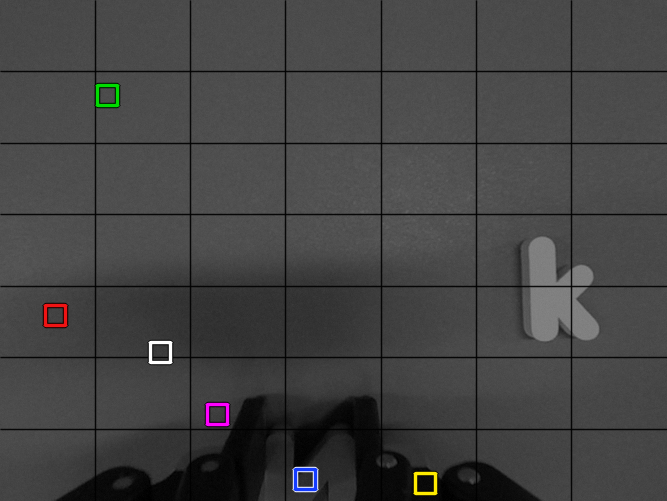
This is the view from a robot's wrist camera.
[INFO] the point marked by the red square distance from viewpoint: 15.7 cm
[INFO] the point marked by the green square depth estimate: 15.8 cm
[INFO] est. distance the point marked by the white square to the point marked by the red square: 3.7 cm
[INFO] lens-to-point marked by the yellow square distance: 11.5 cm
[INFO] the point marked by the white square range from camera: 15.7 cm
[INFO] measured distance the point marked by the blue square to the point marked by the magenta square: 3.6 cm
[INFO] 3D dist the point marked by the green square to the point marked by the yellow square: 15.2 cm
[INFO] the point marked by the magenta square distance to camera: 15.7 cm
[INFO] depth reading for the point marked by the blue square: 14.4 cm
